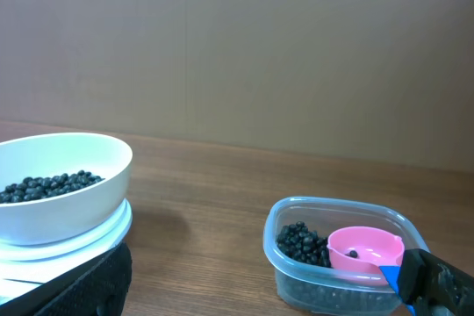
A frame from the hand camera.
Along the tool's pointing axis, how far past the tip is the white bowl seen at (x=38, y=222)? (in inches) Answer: Moving straight along its axis, the tool tip reaches the level of the white bowl seen at (x=38, y=222) after 5.2 in.
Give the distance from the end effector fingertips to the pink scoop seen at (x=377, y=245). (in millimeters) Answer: Straight-line range from the fingertips to the pink scoop seen at (x=377, y=245): 258 mm.
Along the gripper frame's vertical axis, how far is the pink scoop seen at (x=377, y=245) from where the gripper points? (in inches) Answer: The up/down move of the end effector in its own frame that lines it up with the pink scoop seen at (x=377, y=245) is 5.8 in down.
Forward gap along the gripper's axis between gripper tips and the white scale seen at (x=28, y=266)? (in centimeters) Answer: Projected onto the approach axis, the distance from the fingertips to the white scale seen at (x=28, y=266) comes to 13.3 cm.
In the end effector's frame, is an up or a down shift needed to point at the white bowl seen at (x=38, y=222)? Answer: In the gripper's frame, pointing straight at the white bowl seen at (x=38, y=222) requires the gripper to move down.
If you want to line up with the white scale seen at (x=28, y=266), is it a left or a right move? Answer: Horizontally, the white scale seen at (x=28, y=266) is offset from the gripper to the left.
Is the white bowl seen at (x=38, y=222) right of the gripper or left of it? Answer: Measured against the claw, the white bowl seen at (x=38, y=222) lies left.
